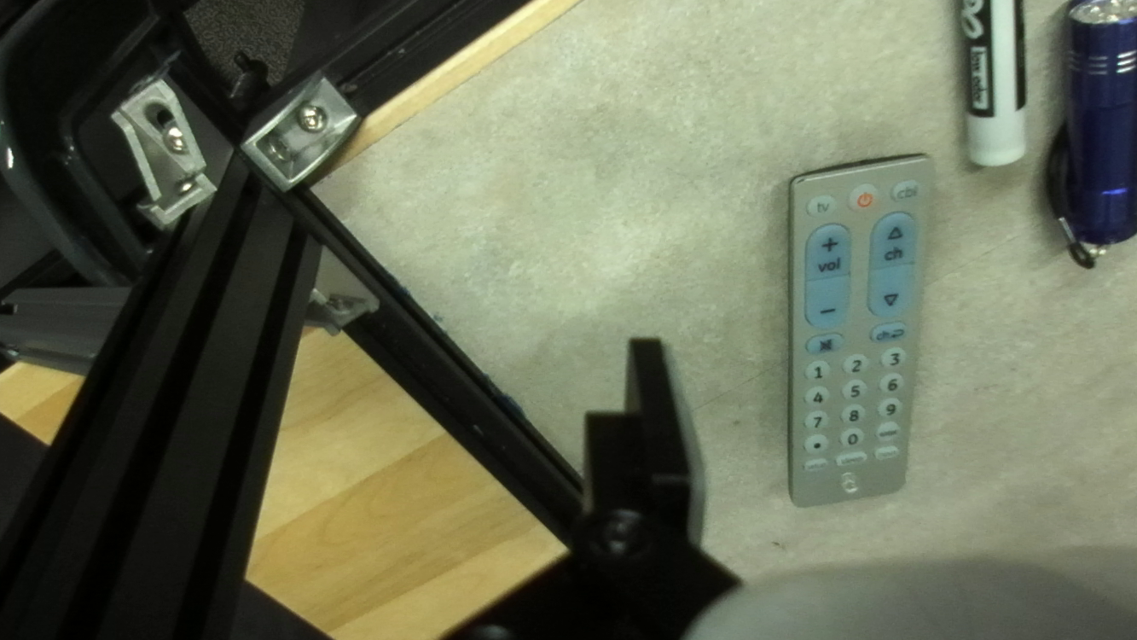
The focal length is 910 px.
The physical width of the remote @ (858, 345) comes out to five centimetres.
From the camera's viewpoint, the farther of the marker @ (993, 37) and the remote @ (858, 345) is the remote.
